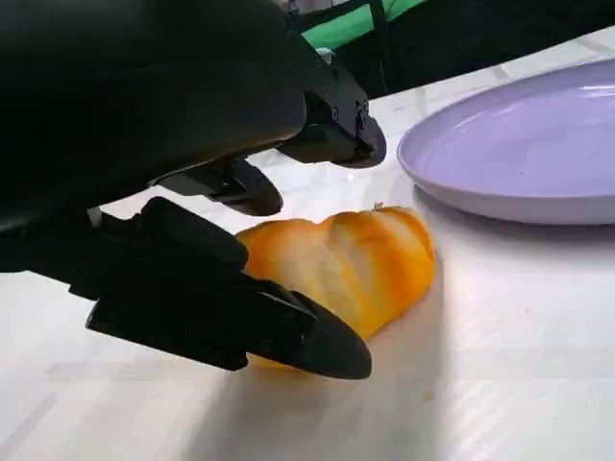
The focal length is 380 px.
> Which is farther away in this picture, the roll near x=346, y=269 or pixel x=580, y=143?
Pixel x=580, y=143 lies farther out.
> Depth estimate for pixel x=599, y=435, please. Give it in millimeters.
It's roughly 98 mm from the lens.
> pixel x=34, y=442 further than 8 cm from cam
Yes
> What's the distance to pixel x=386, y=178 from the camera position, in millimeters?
Estimated at 283 mm.
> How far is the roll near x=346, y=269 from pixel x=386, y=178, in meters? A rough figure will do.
About 0.16 m apart.
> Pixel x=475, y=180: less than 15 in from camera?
Yes
